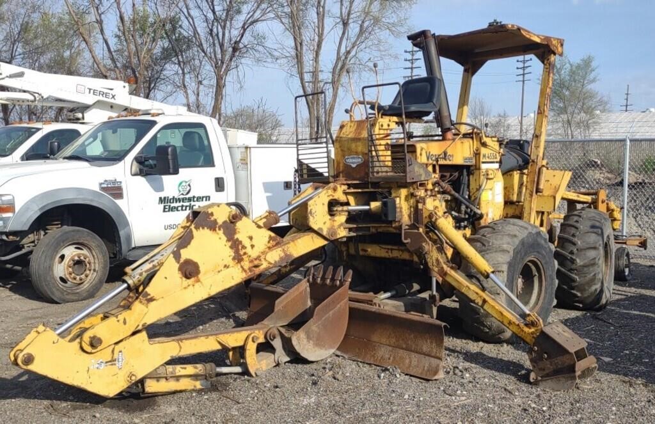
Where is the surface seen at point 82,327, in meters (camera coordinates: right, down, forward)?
(-1.64, 0.77, 4.44)

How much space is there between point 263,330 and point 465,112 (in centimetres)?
440

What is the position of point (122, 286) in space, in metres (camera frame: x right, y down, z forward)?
(-1.41, 0.51, 4.56)

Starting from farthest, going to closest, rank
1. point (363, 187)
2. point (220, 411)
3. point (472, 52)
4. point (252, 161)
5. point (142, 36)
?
point (142, 36) → point (252, 161) → point (472, 52) → point (363, 187) → point (220, 411)

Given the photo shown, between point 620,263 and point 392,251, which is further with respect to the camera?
point 620,263

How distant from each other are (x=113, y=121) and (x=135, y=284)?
525cm

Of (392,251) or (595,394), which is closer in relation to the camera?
(595,394)

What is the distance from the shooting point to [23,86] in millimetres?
12438

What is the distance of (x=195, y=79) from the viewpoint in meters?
22.8

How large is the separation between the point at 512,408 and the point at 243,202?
5859 mm

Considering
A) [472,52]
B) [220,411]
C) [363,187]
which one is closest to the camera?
[220,411]

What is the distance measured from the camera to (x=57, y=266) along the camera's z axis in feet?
26.2

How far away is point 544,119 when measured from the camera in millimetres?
7273

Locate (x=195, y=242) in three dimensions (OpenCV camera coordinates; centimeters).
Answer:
(-93, 22, 468)

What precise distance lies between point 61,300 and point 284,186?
364cm

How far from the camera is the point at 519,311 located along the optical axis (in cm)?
591

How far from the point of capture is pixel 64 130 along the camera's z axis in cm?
1247

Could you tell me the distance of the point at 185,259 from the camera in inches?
183

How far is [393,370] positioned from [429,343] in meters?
0.36

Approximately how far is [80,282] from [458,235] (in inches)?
192

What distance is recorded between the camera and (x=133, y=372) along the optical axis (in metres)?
4.43

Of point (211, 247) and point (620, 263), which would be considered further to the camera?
point (620, 263)

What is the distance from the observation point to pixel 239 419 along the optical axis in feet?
14.7
